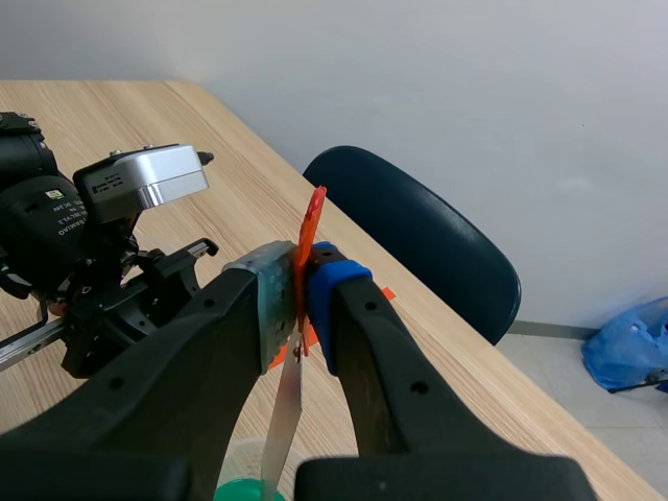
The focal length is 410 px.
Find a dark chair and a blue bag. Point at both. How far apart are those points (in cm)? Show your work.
Dark chair: at (428, 229), depth ~ 66.6 cm
Blue bag: at (626, 355), depth ~ 163.0 cm
Difference in the image plane ~ 111.6 cm
Depth difference = 163.0 - 66.6 = 96.4 cm
Total distance = sqrt(difference in the image plane**2 + depth difference**2) = sqrt(111.6**2 + 96.4**2) = 147.5 cm
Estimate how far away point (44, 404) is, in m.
0.34
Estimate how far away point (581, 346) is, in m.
1.90
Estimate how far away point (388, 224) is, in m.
0.69
